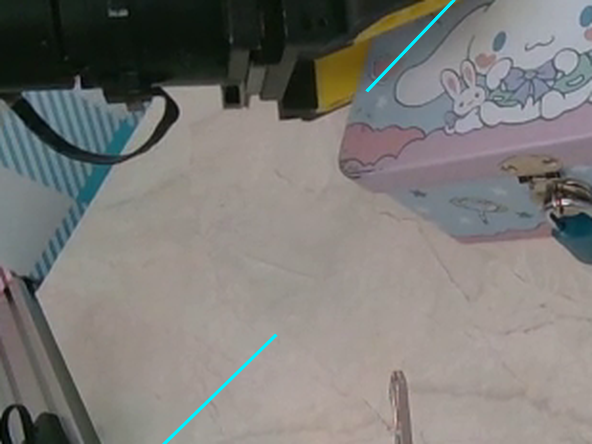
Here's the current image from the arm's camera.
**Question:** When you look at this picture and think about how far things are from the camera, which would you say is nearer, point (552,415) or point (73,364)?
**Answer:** Going with point (552,415).

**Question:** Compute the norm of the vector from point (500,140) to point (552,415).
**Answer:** It comes to 11cm.

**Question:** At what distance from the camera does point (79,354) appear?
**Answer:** Close to 58cm.

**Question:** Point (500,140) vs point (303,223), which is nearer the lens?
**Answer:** The nearer one is point (500,140).

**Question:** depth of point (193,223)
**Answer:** It's about 54cm away.

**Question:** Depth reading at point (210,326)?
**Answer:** Around 47cm.

